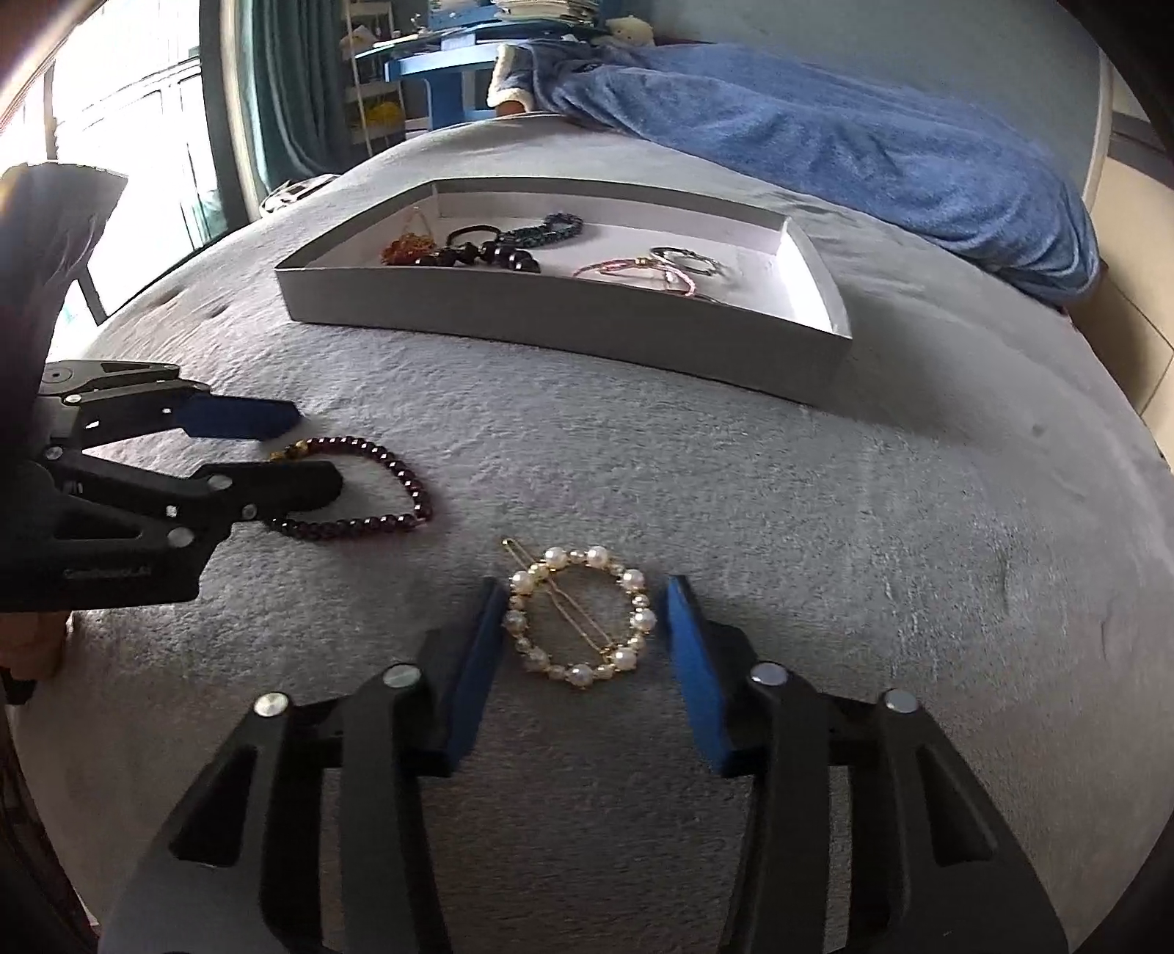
Can you tell whether the round pearl hair clip is farther from the camera or closer to it than the box at [772, 329]?
Closer
Would moving the box at [772, 329] left or right bring it to the horizontal centre of the image?
Left
Is the width of the round pearl hair clip too great for fingers that open to 2 cm?
Yes
Relative to the round pearl hair clip, is the box at [772, 329] up or down in the image?
Up
